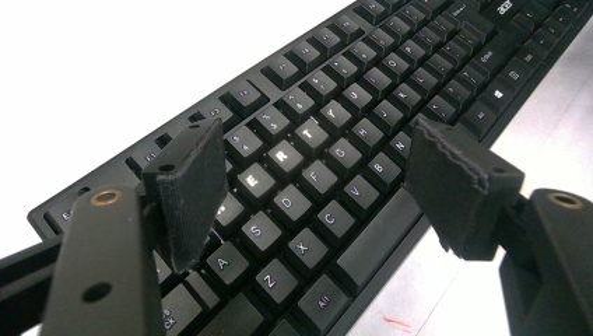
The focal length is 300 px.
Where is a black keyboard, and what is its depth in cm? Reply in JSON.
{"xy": [445, 60], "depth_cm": 19.0}
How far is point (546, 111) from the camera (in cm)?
21.0
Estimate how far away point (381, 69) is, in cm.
18.7
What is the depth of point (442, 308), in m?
0.143
